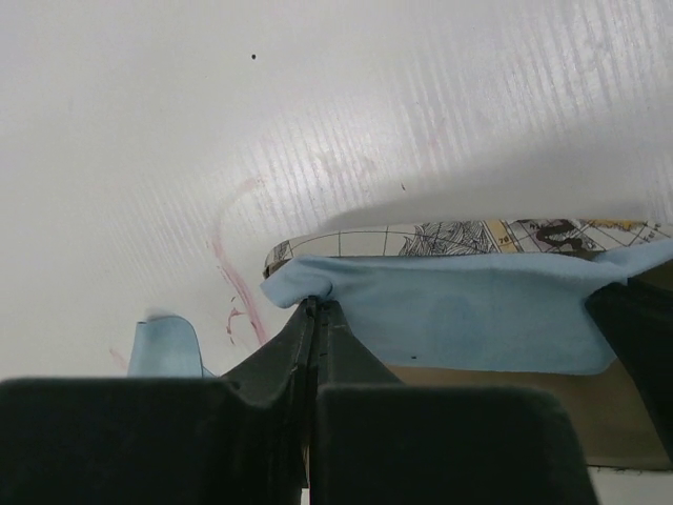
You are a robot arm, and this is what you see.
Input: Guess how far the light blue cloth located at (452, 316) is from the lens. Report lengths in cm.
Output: 15.8 cm
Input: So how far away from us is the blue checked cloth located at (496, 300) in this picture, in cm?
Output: Blue checked cloth not visible
